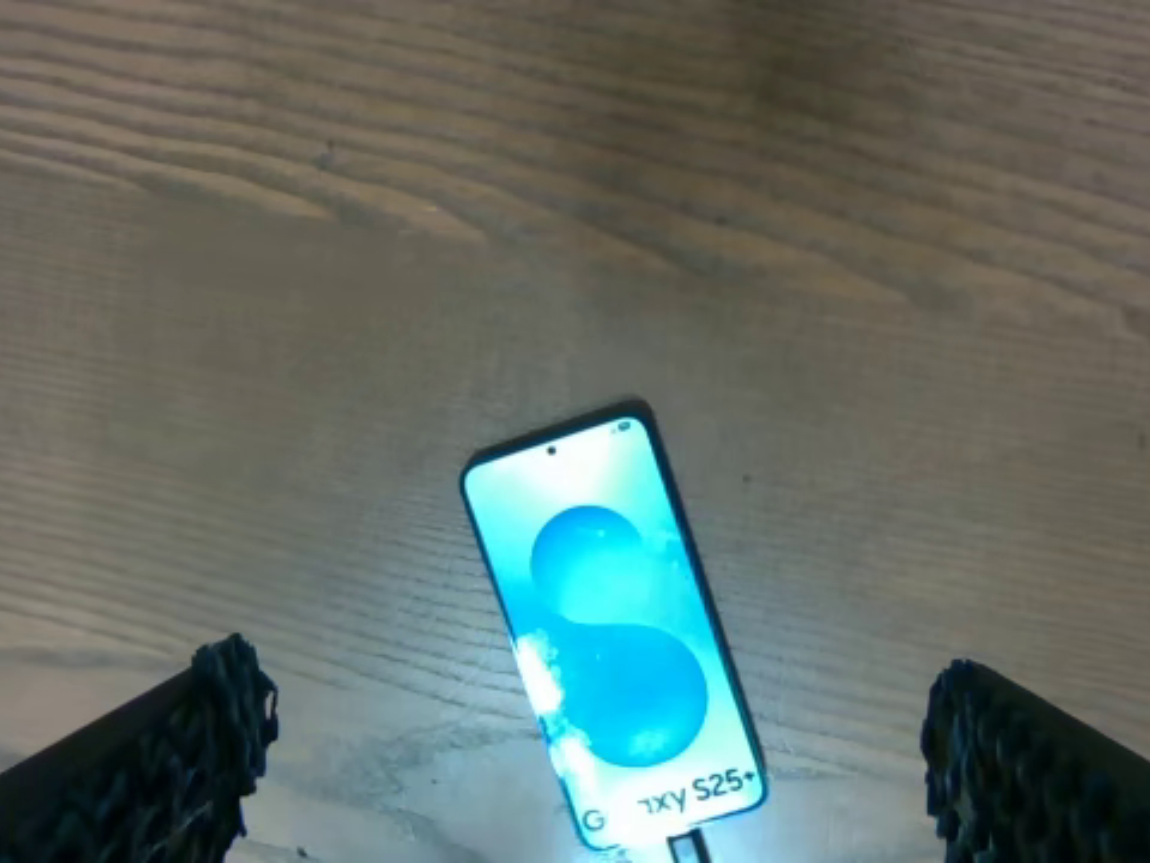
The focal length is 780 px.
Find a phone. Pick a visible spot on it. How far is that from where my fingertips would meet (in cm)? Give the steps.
Where the fingertips would meet: pixel (588, 707), depth ~ 9.5 cm
Phone: pixel (580, 528), depth ~ 29.0 cm
Ahead = object depth - fingertip depth = 29.0 - 9.5 = 19.5 cm
Right of the fingertips ~ -0.5 cm
Down from the fingertips ~ 0.2 cm
Total distance = sqrt(ahead**2 + right**2 + down**2) = sqrt(19.5**2 + (-0.5)**2 + 0.2**2) = 19.5 cm
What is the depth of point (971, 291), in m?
0.29
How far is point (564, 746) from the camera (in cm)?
29.5
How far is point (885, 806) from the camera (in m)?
0.30
